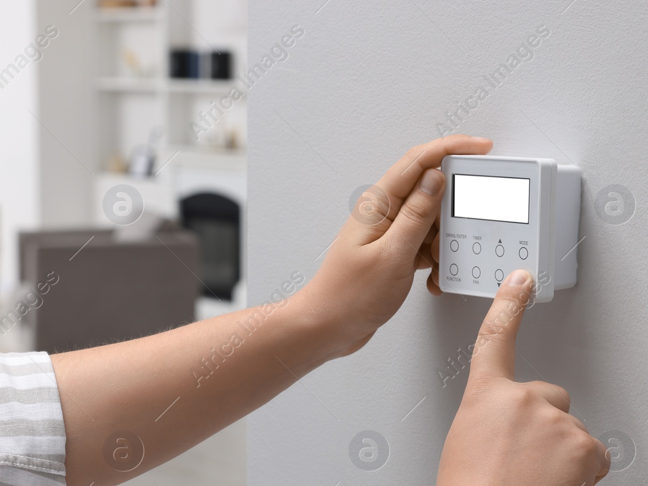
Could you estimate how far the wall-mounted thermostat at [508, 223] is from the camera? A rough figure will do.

1.1 m

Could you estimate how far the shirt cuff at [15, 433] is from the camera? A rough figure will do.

1.2 m

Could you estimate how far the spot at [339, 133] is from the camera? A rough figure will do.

1.3 m

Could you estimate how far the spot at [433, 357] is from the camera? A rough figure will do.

1.3 m

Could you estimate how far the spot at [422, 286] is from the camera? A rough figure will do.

1.3 m

